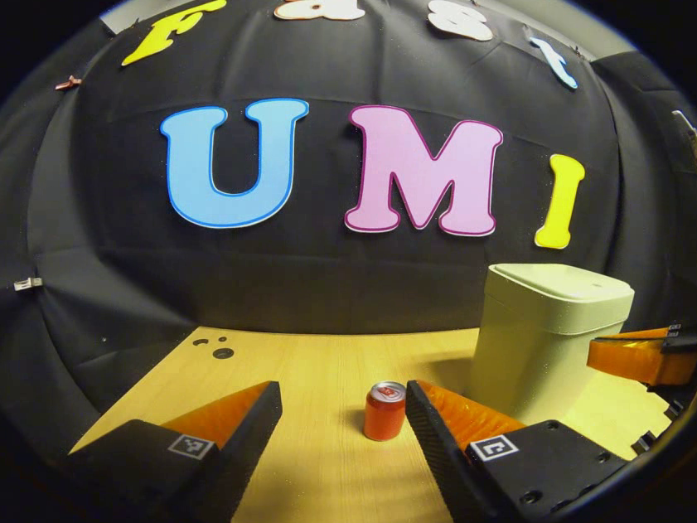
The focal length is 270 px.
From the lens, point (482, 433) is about 8.0 cm away.
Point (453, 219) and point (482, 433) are 54.2 cm apart.
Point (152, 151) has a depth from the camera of 45.2 cm.
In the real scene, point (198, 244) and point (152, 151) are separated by 29.8 cm, point to point.
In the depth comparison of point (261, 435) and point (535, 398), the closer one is point (261, 435).
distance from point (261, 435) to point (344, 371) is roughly 46.8 cm
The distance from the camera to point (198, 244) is 54.9 cm.
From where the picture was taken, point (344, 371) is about 53.5 cm away.
